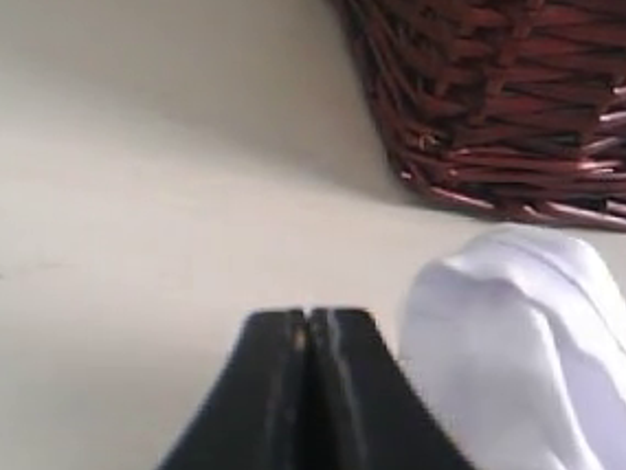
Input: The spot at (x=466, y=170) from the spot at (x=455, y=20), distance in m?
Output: 0.066
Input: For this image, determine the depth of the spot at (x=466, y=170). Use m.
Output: 0.458
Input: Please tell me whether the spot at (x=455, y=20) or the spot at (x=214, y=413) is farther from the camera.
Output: spot at (x=455, y=20)
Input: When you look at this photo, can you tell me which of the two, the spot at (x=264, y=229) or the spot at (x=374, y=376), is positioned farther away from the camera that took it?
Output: spot at (x=264, y=229)
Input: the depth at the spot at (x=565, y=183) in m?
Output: 0.469
